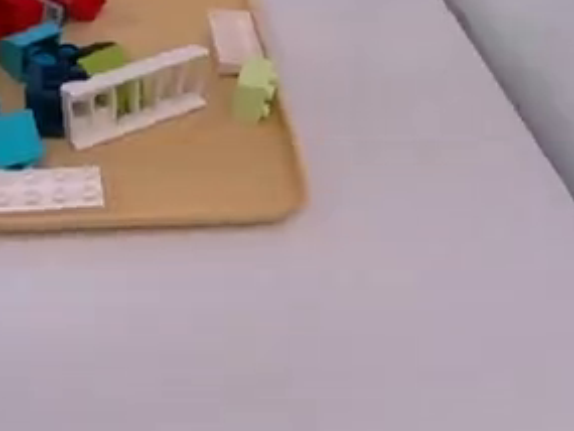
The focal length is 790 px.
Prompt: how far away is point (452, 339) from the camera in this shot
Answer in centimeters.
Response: 43.4

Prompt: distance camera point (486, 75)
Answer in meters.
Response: 0.616

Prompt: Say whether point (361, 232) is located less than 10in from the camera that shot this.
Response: no

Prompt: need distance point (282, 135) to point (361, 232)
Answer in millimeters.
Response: 89

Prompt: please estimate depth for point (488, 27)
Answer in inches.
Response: 26.3

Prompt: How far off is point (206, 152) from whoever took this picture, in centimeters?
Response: 49.7

